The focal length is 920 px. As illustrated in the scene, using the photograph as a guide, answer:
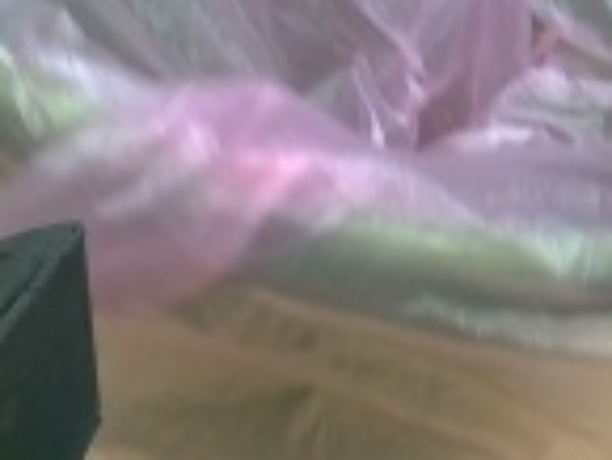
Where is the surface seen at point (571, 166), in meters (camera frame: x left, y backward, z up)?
(-0.042, -0.143, 0.010)

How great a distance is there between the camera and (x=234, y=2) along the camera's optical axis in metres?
0.205

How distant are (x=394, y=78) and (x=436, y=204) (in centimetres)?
8.1

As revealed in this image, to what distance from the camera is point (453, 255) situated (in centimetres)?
11.8

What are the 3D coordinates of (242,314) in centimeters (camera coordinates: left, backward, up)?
(0.8, -12.7, -1.1)

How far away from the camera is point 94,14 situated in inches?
7.13

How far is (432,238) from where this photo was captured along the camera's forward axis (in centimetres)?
11.8

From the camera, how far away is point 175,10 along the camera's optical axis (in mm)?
200

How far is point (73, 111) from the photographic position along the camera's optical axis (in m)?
0.120

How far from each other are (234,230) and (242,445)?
59 mm

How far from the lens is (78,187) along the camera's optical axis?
121mm

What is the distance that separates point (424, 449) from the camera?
0.157m

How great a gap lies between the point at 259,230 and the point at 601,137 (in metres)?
0.120

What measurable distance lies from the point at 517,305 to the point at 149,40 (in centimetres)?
10.7

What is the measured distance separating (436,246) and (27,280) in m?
0.055

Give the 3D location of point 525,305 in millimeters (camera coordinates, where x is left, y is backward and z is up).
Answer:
(-29, -120, -10)

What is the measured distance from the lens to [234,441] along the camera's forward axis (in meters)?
0.161
